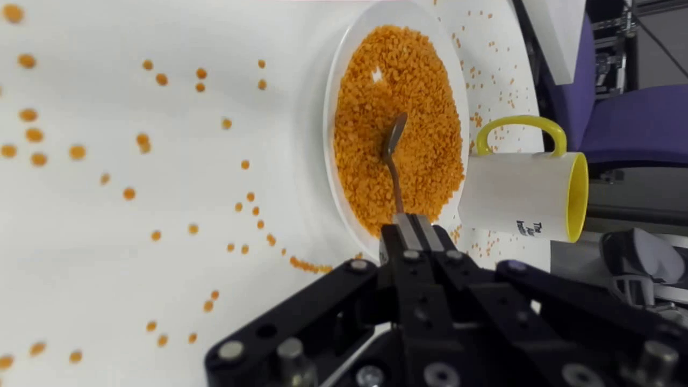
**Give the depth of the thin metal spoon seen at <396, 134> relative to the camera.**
25.1 centimeters

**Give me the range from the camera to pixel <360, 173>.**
23.5 centimeters

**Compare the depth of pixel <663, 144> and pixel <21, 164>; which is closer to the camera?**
Pixel <21, 164>

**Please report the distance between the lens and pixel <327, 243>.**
22.8 centimeters

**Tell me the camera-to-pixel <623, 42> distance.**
162.3 centimeters

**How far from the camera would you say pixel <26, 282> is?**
12.3 centimeters

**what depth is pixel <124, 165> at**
14.1 centimeters

